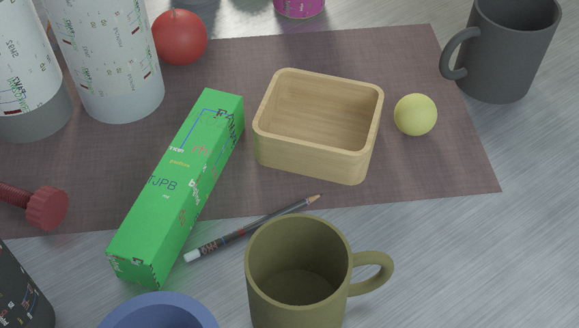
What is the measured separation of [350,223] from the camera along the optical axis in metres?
0.52

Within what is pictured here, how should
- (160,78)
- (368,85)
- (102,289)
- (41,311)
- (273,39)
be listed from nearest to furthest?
(41,311), (102,289), (368,85), (160,78), (273,39)

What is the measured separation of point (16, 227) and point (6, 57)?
0.499 feet

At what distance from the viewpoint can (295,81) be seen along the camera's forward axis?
23.05 inches

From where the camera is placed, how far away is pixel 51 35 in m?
0.66

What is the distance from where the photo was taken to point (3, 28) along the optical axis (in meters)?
0.48

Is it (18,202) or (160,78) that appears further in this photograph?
(160,78)

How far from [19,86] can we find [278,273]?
0.29m

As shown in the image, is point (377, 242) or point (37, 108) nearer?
point (377, 242)

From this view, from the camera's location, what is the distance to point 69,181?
0.55m

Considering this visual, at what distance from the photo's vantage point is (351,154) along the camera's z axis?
50.7cm

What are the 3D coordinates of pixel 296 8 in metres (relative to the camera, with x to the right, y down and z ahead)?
(0.009, -0.188, 0.685)

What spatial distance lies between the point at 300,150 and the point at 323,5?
26.5 centimetres

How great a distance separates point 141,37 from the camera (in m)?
0.54

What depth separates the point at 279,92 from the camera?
59.1cm

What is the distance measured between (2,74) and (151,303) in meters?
0.26

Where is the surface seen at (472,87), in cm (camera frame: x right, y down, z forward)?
(19.6, -8.2, 60.7)

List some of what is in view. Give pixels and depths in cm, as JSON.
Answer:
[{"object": "pen", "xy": [247, 229], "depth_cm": 50.3}, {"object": "mug", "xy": [500, 50], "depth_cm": 55.6}, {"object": "ball", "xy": [415, 114], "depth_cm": 54.9}]
